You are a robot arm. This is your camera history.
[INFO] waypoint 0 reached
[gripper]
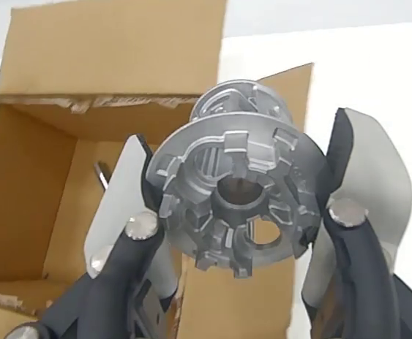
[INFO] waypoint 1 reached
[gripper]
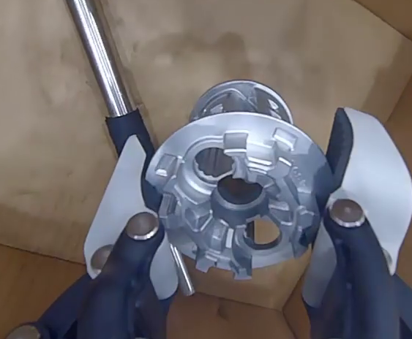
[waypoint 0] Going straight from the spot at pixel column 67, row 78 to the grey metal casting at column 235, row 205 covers 36 centimetres.
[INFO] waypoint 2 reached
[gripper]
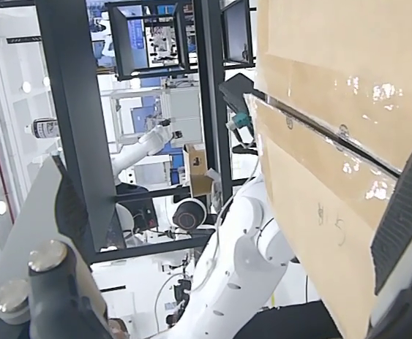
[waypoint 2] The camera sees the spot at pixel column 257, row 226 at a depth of 43 centimetres.
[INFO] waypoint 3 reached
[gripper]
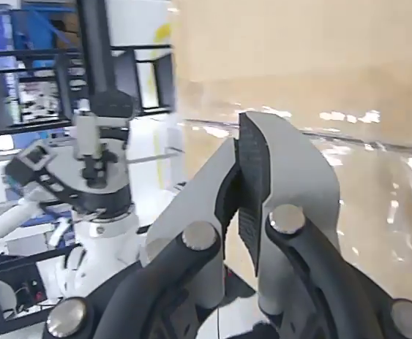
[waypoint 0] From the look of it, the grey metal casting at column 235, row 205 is 12 centimetres from the camera.
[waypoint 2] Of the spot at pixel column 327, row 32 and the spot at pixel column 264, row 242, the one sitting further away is the spot at pixel column 264, row 242.
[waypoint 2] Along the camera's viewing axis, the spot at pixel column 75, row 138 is 79 centimetres out.
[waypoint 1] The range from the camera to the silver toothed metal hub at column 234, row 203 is 11 centimetres.
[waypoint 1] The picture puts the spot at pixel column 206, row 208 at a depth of 11 centimetres.
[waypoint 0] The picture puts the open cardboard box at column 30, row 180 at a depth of 52 centimetres.
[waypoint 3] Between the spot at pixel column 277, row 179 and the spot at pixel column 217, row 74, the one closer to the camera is the spot at pixel column 277, row 179.
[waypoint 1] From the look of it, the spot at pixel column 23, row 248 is 23 centimetres from the camera.
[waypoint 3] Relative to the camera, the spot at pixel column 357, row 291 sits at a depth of 7 centimetres.
